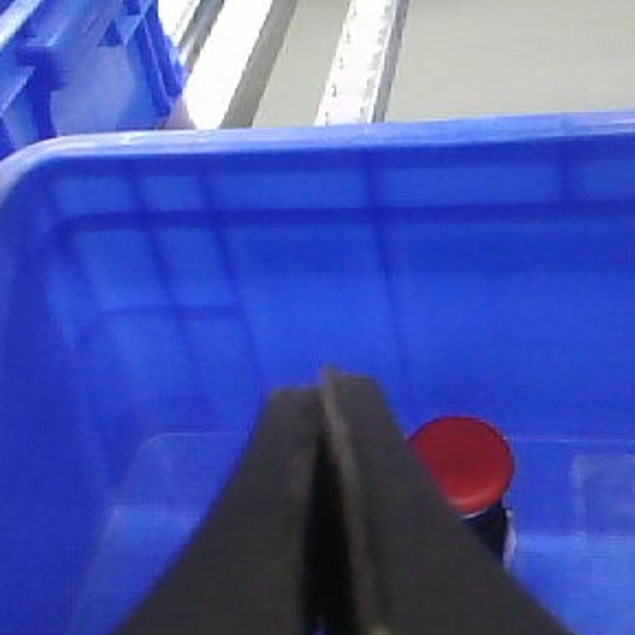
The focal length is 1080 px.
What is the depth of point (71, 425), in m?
0.446
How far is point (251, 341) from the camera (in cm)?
46.0
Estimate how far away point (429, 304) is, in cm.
42.9
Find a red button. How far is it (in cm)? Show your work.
Pixel: (466, 455)
Opposite edges: (440, 418), (497, 499)
Size in pixels = √((497 − 440)² + (499 − 418)²) = 99 px
Real size ≈ 3.5 cm
Depth = focal length × real size ÷ size in pixels = 1080 × 3.5 ÷ 99 = 38.2 cm
